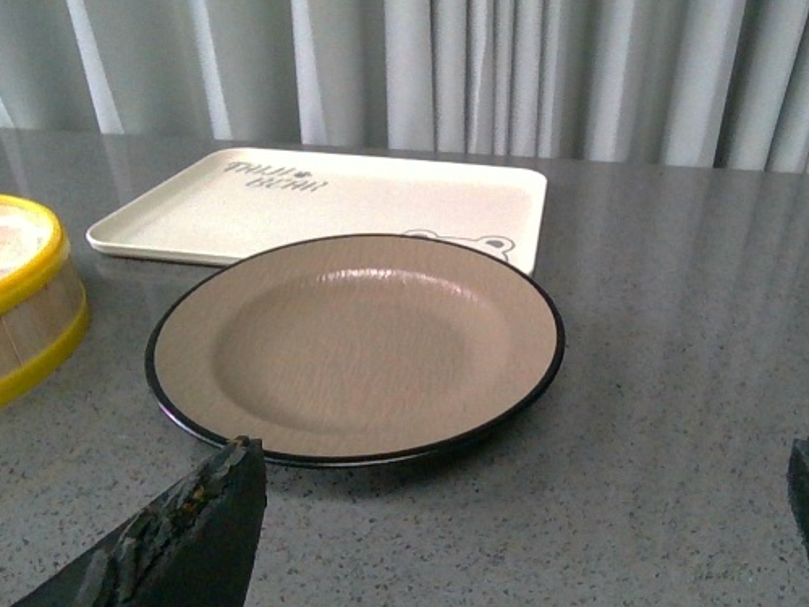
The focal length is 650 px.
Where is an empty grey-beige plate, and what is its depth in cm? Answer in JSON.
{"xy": [356, 343], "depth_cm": 38.5}
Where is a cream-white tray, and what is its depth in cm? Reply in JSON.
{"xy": [334, 199], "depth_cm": 64.4}
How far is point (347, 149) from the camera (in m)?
0.79
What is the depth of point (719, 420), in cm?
36.2
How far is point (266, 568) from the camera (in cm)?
27.1
